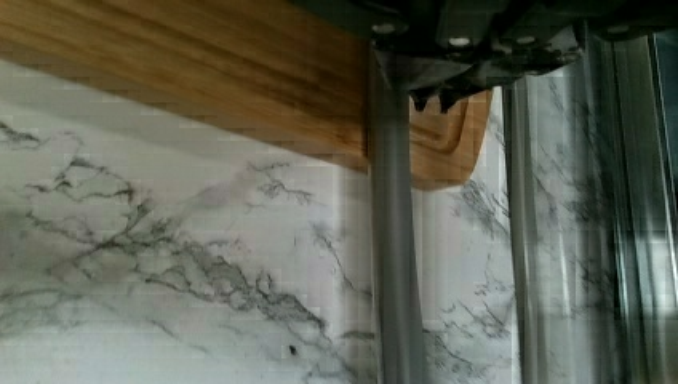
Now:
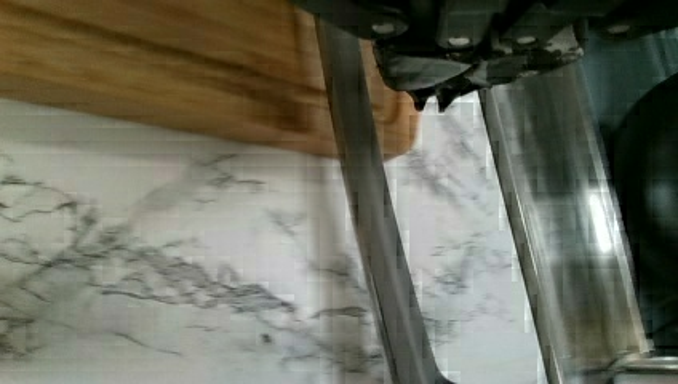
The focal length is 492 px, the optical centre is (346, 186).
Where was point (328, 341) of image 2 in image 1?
[354, 365]
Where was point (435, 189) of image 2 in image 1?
[489, 224]
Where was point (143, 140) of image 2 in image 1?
[204, 139]
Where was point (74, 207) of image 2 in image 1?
[131, 194]
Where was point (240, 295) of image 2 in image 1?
[274, 302]
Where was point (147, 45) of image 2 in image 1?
[221, 51]
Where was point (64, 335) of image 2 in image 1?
[104, 315]
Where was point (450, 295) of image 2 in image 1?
[488, 337]
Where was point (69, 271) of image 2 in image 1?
[118, 255]
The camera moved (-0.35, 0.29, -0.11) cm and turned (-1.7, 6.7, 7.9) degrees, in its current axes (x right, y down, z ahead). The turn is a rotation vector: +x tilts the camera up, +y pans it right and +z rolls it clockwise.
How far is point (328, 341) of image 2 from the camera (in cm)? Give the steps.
Same point in image 1: (354, 365)
Lens distortion: small
Without the rotation = (354, 365) rotated by (1.7, -6.7, -7.9) degrees = (320, 350)
Parallax in y = 350 - 341 = 9 px, too small to triangulate
Depth ≈ 21.9 cm
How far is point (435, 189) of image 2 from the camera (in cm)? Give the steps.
Same point in image 1: (489, 224)
Lens distortion: small
Without the rotation = (489, 224) rotated by (1.7, -6.7, -7.9) degrees = (431, 193)
Parallax in x = 431 - 435 = -4 px, too small to triangulate
Depth ≈ 28.6 cm
